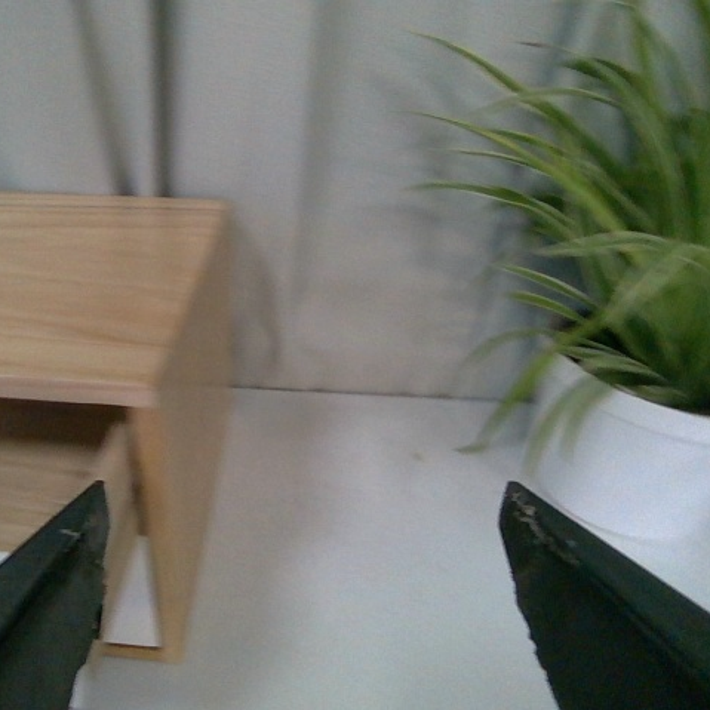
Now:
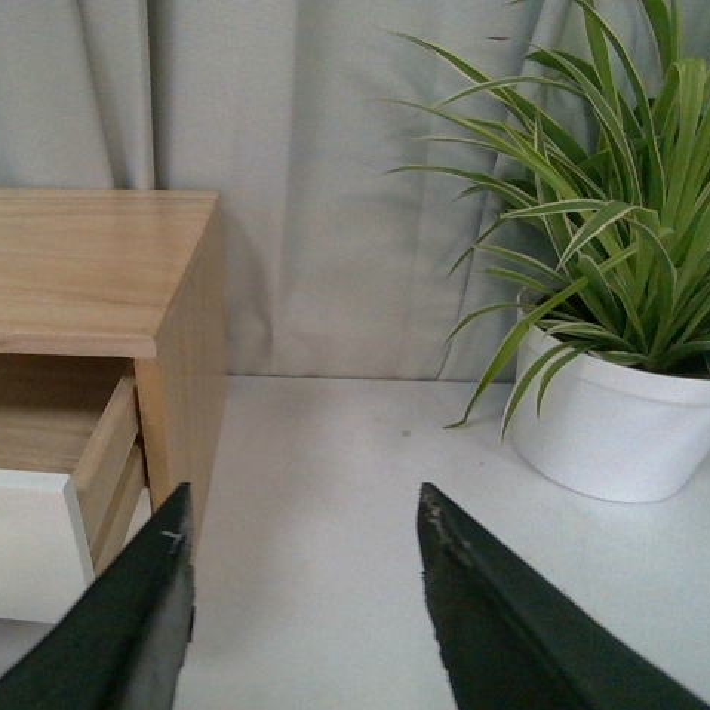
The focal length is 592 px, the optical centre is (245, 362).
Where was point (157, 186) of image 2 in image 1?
[162, 192]
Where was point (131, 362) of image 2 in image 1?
[127, 409]
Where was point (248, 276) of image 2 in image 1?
[256, 288]
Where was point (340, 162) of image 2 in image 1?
[356, 171]
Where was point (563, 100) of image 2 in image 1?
[601, 111]
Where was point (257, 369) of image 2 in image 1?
[263, 382]
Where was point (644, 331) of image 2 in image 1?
[679, 365]
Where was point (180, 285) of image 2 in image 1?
[184, 317]
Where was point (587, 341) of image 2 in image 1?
[619, 375]
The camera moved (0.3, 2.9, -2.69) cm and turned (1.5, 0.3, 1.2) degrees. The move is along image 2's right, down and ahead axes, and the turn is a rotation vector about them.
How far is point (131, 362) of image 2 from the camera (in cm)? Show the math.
Same point in image 1: (127, 409)
Lens distortion: small
With the camera's turn undone = (127, 409) rotated by (-1.5, -0.3, -1.2) degrees = (125, 427)
Shift in y = 427 − 362 = 65 px
Pixels from centre = 427 − 362 = 65 px
Depth = (focal length × move down − pixels from centre × move ahead) ÷ shift = (592 × 2.9 − 65 × (-2.69)) ÷ 65 = (1716.8 − (-174.85)) ÷ 65 = 1891.65 ÷ 65 = 29.1 cm
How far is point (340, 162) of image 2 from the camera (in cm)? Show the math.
Same point in image 1: (356, 171)
Lens distortion: small
With the camera's turn undone = (356, 171) rotated by (-1.5, -0.3, -1.2) degrees = (348, 186)
Shift in y = 186 − 162 = 24 px
Pixels from centre = 186 − 362 = -176 px
Depth = (focal length × move down − pixels from centre × move ahead) ÷ shift = (592 × 2.9 − (-176) × (-2.69)) ÷ 24 = (1716.8 − 473.44) ÷ 24 = 1243.36 ÷ 24 = 51.8 cm
